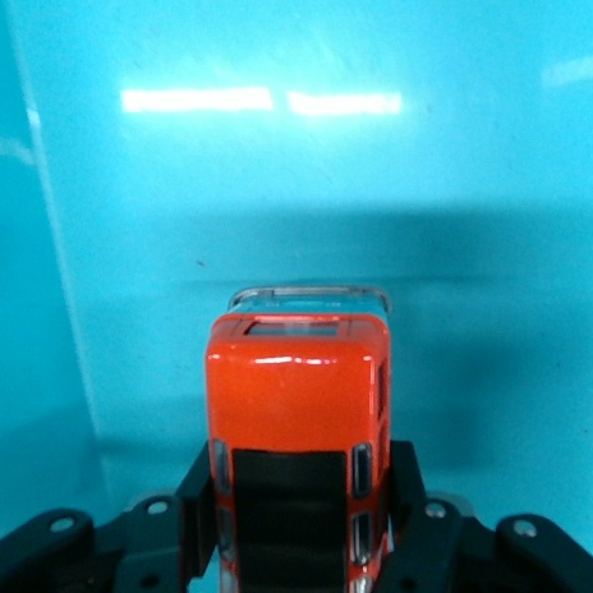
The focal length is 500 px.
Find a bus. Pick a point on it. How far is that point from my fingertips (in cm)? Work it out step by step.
Where the fingertips would meet: at (313, 468), depth: about 16.4 cm
Bus: at (298, 355), depth: about 11.5 cm
Ahead = object depth - fingertip depth = 11.5 - 16.4 = -4.9 cm
Right of the fingertips: about 0.0 cm
Down from the fingertips: about -4.4 cm
Total distance = sqrt(ahead^2 + right^2 + down^2) = sqrt((-4.9)^2 + 0.0^2 + (-4.4)^2) = 6.6 cm
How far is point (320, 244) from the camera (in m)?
0.189
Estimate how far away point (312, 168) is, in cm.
18.3
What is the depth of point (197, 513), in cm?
12.1
